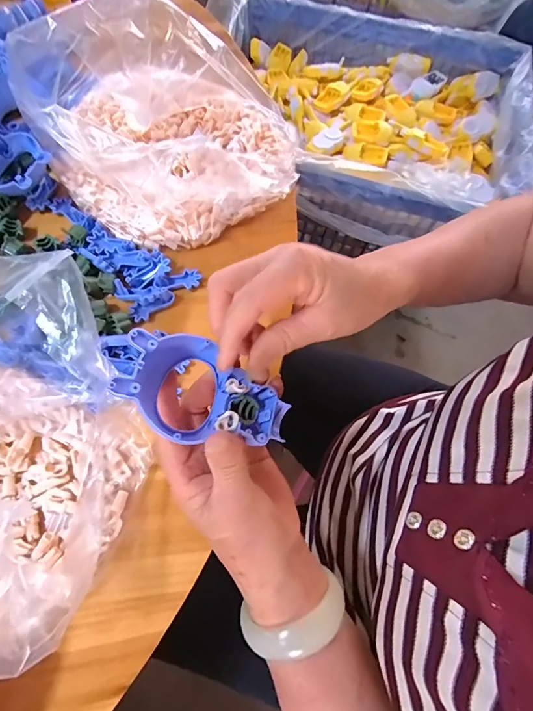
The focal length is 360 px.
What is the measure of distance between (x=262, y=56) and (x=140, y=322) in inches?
47.59

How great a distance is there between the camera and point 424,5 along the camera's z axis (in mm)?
1131

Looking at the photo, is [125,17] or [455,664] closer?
[455,664]

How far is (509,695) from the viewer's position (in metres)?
0.154

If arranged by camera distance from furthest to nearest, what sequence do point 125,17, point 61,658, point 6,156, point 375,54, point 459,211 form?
1. point 375,54
2. point 459,211
3. point 6,156
4. point 125,17
5. point 61,658

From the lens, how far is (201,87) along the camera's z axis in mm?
345

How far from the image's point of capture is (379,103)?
1.030m

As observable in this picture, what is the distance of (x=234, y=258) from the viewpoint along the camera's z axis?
13.24 inches

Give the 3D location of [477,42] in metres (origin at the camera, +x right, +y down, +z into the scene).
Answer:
(0.584, -0.870, 0.975)

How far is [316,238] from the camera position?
3.293 ft

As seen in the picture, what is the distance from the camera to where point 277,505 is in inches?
9.31

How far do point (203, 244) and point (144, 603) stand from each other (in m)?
0.276

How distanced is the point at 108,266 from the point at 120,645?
26.9cm

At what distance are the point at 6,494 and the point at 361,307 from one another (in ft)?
0.877

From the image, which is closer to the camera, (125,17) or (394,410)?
(125,17)

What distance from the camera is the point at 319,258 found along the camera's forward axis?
0.197 m

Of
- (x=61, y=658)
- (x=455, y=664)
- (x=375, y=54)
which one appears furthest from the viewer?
(x=375, y=54)

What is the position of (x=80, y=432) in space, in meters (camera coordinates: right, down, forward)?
(-0.133, 0.054, 0.260)

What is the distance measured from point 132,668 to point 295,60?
1.431 m

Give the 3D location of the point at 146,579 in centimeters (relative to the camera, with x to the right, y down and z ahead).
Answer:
(-7.9, 14.7, 24.5)

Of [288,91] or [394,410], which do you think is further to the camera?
[288,91]

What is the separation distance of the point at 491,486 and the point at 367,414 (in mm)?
187

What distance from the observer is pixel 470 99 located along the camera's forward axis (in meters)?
1.021
